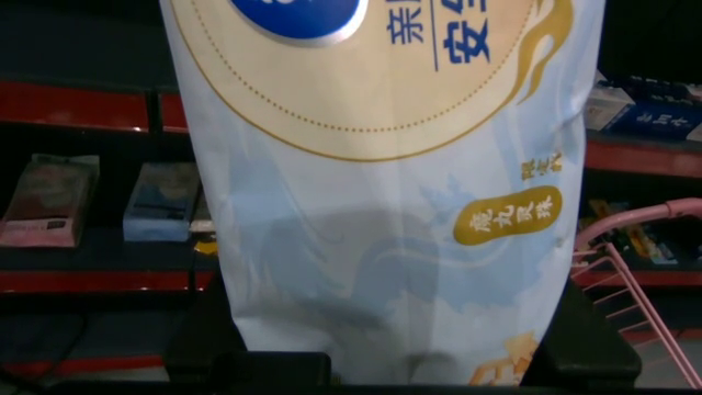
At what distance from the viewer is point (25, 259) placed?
2.124ft

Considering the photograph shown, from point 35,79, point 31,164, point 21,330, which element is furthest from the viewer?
point 21,330

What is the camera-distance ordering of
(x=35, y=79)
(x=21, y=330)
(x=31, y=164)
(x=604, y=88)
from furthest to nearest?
(x=21, y=330) > (x=31, y=164) > (x=604, y=88) > (x=35, y=79)

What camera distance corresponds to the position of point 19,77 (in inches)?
13.68

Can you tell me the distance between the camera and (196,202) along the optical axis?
0.752m

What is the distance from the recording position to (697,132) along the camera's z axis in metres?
0.576

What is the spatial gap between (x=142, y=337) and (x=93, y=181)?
47.6 centimetres

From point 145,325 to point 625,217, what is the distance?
1133 mm

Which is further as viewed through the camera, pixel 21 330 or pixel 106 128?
pixel 21 330

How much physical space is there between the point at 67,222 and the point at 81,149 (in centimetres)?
17.3

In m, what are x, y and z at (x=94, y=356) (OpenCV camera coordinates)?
(-0.661, 0.408, 0.930)

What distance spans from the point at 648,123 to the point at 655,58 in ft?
1.468

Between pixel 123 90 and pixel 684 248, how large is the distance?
4.587 ft

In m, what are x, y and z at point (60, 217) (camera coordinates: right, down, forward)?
(-0.538, 0.034, 0.666)

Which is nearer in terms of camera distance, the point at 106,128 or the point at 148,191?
the point at 106,128

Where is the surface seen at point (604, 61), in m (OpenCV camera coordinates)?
(0.585, -0.315, 0.811)

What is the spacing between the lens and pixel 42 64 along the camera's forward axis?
14.33 inches

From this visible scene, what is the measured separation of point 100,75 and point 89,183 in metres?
0.449

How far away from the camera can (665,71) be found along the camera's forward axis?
85.7cm

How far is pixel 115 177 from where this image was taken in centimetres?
77.2

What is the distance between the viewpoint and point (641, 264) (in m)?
0.970

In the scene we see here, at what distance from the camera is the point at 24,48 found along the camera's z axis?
1.227ft
